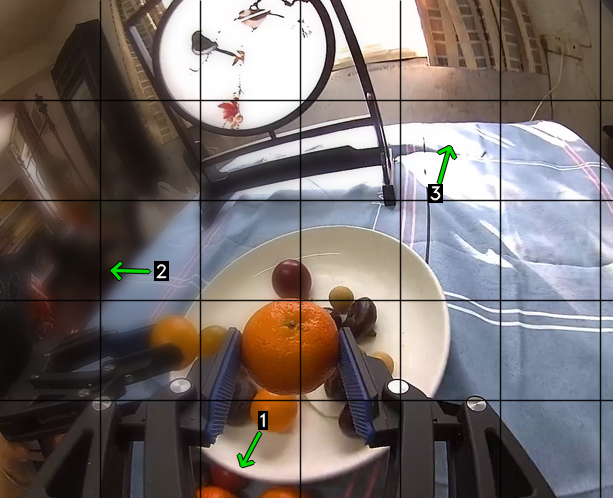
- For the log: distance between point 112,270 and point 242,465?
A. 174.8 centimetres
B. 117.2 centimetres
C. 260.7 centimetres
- C
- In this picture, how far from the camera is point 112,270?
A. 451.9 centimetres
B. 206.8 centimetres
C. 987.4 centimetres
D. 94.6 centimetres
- B
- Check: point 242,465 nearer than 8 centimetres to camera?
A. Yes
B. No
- B
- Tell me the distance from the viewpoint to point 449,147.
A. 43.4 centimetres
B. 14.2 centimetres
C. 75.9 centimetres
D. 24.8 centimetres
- A
